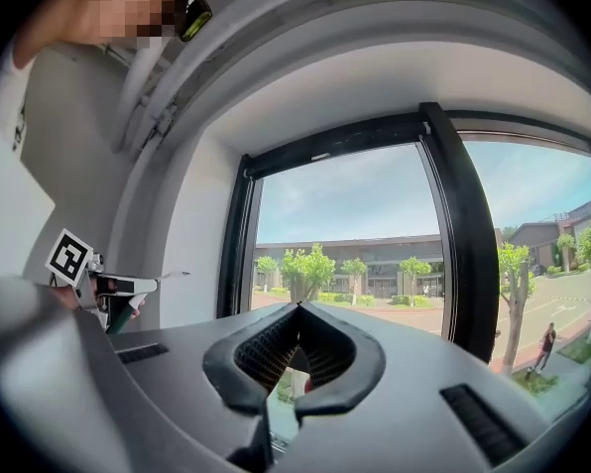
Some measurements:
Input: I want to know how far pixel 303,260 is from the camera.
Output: ~24.6 inches
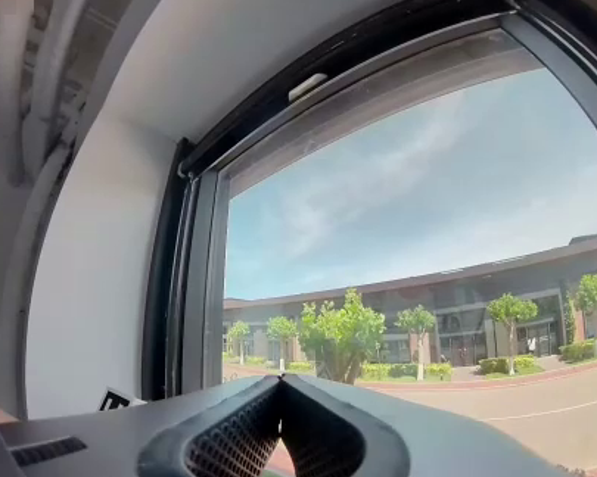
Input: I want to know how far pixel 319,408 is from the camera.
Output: ~2.8 inches
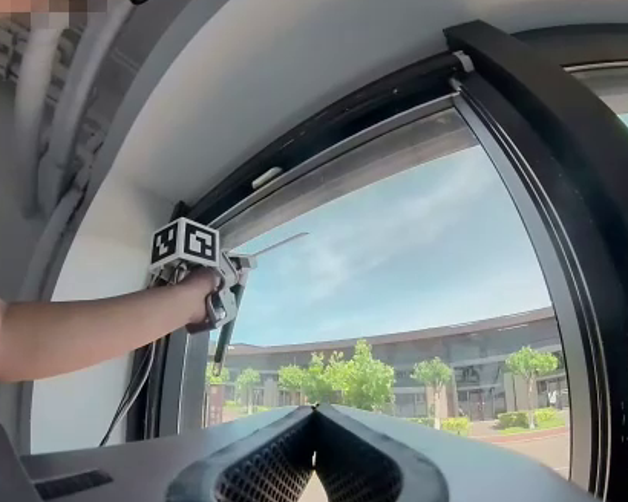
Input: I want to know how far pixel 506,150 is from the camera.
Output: ~9.0 inches
